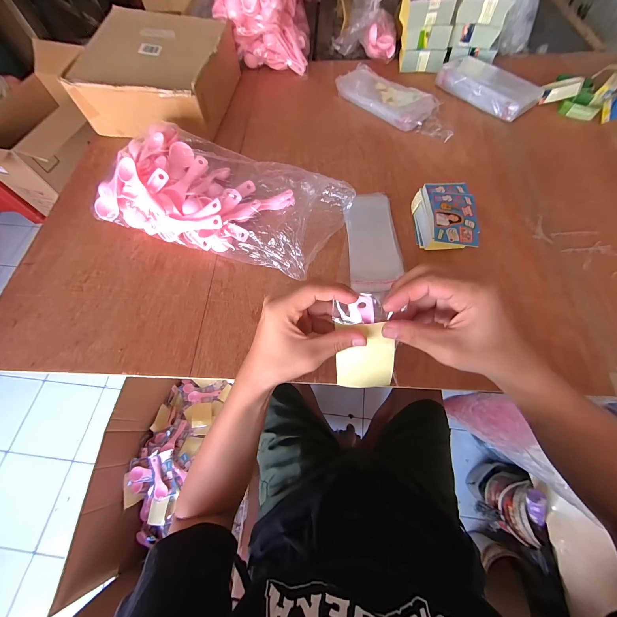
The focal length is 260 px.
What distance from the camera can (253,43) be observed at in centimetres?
65.5

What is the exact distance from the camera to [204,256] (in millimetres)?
434

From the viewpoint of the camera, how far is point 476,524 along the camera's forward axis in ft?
3.433

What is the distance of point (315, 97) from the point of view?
2.052 ft

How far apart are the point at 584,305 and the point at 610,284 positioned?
61mm

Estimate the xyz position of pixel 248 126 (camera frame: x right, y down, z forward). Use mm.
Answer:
(-136, -413, 590)

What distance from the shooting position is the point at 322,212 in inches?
18.17

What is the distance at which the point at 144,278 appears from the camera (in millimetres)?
422

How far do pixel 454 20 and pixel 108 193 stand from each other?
81.5 cm

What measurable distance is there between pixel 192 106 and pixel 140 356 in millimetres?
475

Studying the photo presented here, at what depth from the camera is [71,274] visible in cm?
42.8

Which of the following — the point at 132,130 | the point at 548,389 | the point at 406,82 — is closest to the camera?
the point at 548,389

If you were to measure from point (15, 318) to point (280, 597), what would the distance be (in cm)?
52.5

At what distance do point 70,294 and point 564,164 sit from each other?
911 mm

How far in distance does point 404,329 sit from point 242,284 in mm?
262

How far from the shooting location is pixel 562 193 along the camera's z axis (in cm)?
46.5

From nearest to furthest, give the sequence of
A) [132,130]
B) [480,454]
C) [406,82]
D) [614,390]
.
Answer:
[614,390], [132,130], [406,82], [480,454]

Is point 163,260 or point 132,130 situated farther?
point 132,130

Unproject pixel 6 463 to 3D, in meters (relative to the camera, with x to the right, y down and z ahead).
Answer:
(-1.522, 0.778, 1.310)

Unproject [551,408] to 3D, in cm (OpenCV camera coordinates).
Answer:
(21.6, 8.9, 23.2)

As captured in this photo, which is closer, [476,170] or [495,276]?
[495,276]

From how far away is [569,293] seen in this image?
1.273 feet

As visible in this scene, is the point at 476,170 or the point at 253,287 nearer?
the point at 253,287
